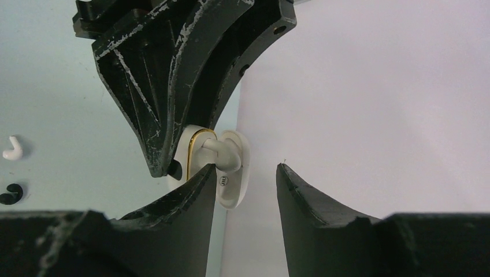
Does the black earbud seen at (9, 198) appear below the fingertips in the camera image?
Yes.
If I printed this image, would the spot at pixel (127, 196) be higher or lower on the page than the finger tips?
Lower.
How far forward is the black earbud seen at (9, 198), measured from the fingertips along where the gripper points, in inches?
Approx. 2.3 in.
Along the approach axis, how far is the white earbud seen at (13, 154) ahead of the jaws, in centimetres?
Approx. 10.8 cm.
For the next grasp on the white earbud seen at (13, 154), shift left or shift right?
Left.
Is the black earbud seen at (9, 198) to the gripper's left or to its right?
Left.
